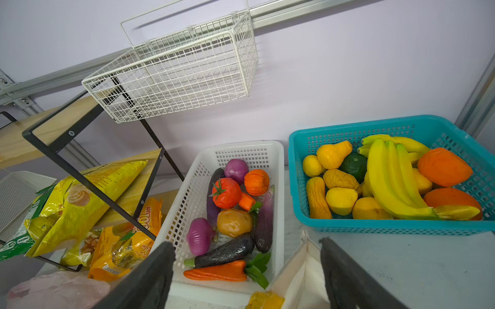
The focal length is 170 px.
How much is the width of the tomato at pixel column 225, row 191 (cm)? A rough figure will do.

7

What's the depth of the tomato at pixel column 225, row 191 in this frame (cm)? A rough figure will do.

42

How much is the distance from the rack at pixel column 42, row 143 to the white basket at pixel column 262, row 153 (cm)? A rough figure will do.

42

